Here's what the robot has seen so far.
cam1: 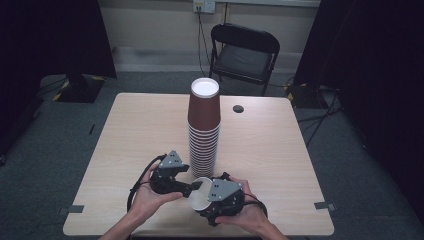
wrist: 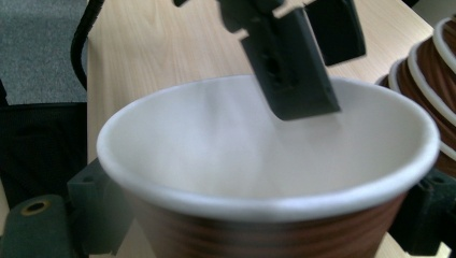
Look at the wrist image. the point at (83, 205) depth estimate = 2.5 inches
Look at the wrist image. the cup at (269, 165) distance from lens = 4.2 inches
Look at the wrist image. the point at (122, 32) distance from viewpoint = 10.6 inches
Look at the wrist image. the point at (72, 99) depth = 38.5 inches
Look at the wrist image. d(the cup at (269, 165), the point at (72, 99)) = 43.7 inches
